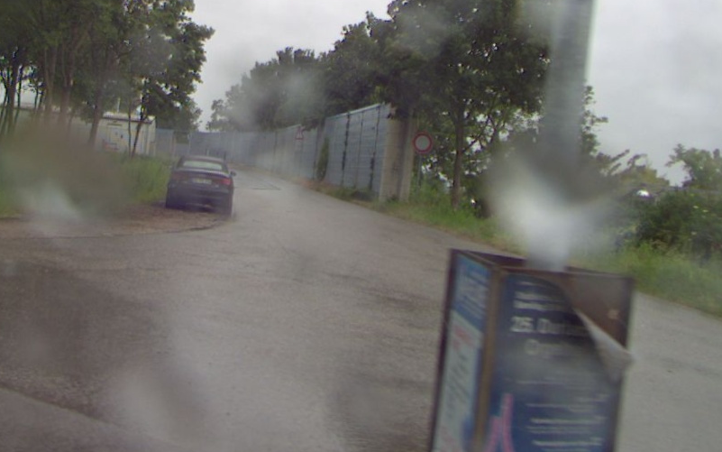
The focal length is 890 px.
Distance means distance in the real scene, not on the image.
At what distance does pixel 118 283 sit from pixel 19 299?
6.04ft

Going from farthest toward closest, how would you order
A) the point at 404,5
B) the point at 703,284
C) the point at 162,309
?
1. the point at 404,5
2. the point at 703,284
3. the point at 162,309

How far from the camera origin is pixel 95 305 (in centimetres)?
821

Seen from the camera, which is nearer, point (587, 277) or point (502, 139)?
point (587, 277)

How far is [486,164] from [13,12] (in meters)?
45.6

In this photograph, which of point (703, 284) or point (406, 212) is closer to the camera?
point (703, 284)

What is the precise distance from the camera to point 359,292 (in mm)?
11821

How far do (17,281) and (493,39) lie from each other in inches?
987

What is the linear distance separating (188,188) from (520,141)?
40.6m

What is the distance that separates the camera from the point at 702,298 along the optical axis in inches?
638

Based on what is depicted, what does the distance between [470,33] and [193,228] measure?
674 inches

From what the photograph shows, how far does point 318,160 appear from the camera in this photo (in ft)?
188

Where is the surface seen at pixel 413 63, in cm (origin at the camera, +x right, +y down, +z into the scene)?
(174, -548, 3181)

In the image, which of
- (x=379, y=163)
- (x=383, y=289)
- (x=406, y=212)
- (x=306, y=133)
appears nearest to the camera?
(x=383, y=289)

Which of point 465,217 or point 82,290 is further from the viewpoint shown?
point 465,217

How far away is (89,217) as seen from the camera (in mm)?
17060

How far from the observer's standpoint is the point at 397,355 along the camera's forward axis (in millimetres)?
8158

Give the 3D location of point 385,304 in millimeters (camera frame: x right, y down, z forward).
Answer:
(247, 899, 11005)

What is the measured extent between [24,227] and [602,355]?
12.5 metres

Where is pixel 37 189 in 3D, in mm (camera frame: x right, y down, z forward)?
(-6782, -726, 17864)

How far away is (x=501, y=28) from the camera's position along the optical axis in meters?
31.9

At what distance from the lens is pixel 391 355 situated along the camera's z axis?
818 cm

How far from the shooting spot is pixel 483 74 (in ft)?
107
